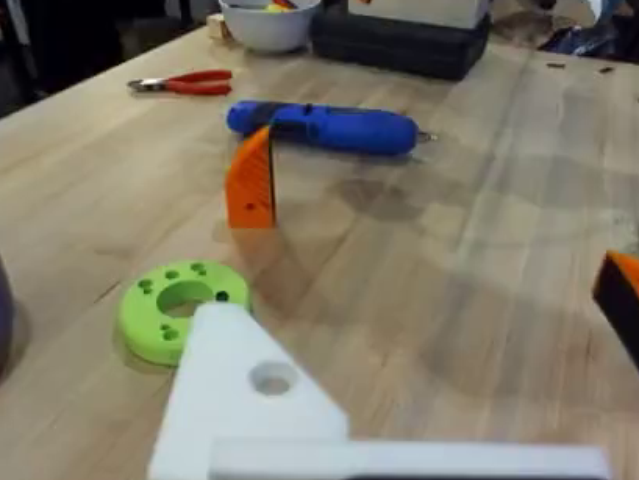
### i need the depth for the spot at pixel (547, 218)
0.51 meters

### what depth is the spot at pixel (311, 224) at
0.50 meters

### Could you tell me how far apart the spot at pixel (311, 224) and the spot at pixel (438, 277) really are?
0.12 meters

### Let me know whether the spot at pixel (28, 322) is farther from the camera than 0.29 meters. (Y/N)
Y

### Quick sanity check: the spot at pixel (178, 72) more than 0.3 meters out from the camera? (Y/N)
Y

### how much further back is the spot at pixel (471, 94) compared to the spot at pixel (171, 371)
0.38 meters

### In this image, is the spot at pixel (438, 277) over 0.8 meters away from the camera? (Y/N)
N

